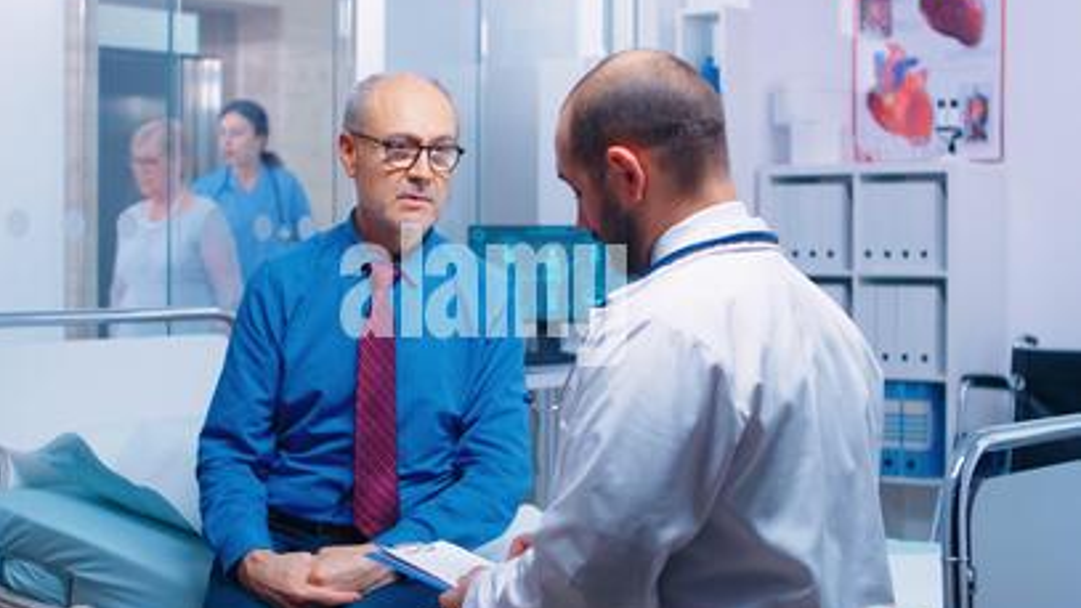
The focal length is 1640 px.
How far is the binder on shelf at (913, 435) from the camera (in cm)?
524.6
